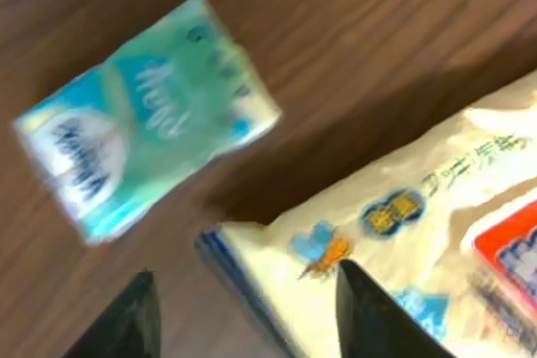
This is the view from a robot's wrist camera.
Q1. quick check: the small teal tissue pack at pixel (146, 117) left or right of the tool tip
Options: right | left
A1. left

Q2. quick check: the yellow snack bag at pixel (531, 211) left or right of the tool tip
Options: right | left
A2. right

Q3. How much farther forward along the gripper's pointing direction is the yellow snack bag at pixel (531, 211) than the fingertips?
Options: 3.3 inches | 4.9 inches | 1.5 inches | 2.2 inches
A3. 2.2 inches

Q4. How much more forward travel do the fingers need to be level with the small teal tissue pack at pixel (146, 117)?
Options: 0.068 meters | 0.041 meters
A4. 0.068 meters

